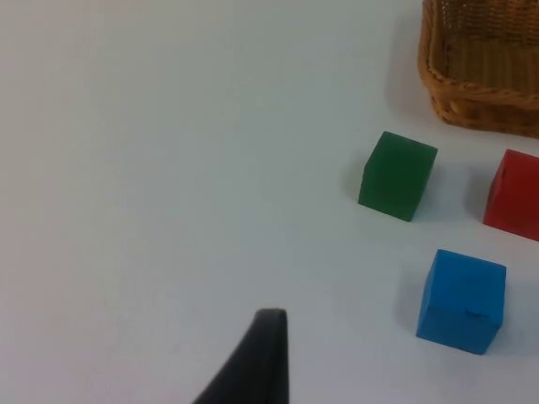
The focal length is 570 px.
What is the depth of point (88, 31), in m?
0.658
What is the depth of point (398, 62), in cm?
64.7
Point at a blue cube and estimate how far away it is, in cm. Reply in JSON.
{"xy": [462, 300], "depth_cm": 39.6}
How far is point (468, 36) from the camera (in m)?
0.661
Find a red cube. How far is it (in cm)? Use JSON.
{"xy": [525, 194], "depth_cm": 46.3}
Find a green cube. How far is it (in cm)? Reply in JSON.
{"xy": [396, 176], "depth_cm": 46.8}
